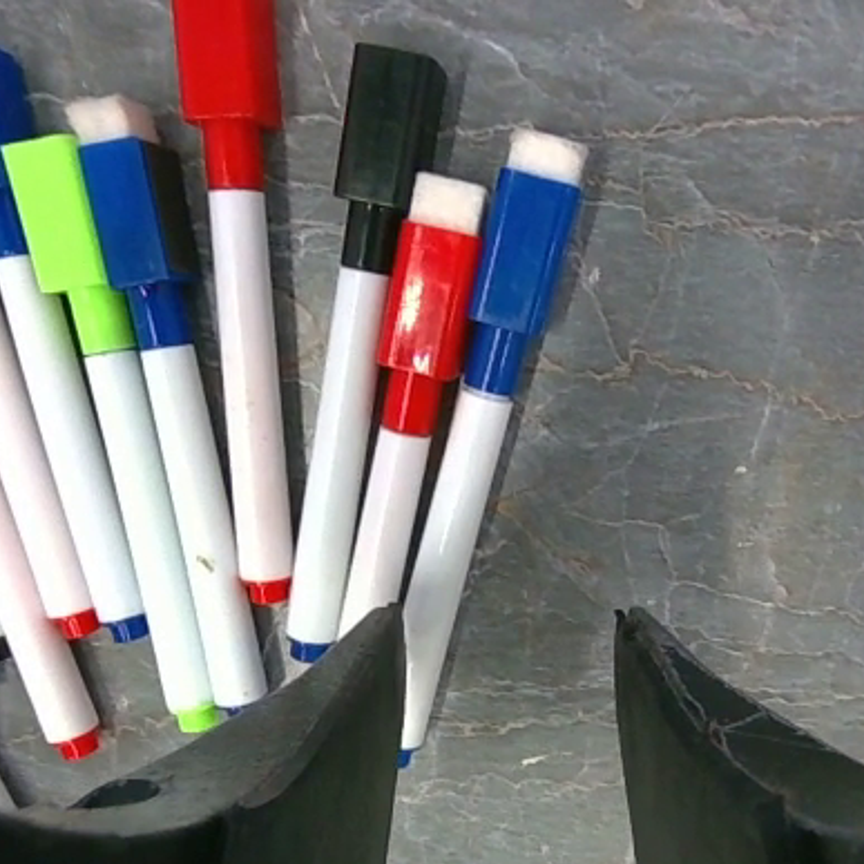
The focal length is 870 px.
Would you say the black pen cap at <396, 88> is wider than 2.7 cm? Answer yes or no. no
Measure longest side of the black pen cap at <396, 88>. It comes to about 3.3 cm.
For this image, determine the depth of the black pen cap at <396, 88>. Its depth is about 13.3 cm.
